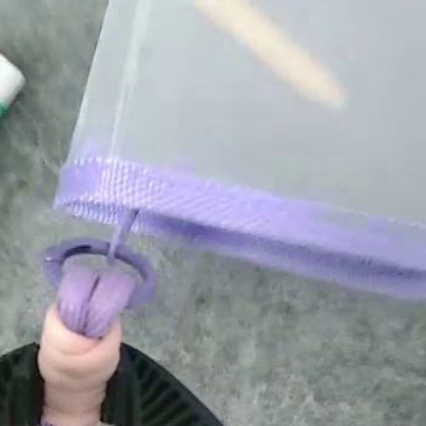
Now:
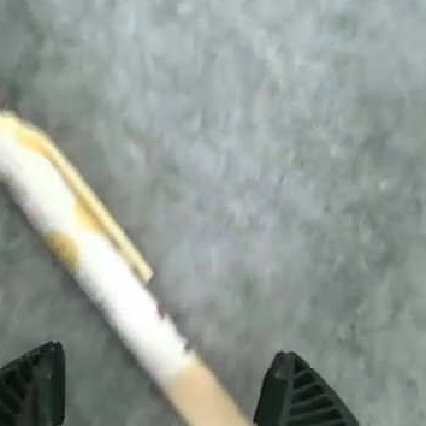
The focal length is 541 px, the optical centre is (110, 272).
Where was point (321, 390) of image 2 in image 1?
on the gripper
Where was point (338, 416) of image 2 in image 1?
on the gripper
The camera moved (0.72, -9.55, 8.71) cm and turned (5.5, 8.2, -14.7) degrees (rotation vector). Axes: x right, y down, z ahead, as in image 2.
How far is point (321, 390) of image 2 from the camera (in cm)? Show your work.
In image 1: it moves with the camera, so can't triangulate
Depth by eye ~ 10.8 cm
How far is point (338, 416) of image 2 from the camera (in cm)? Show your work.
In image 1: it moves with the camera, so can't triangulate
Depth by eye ~ 10.1 cm
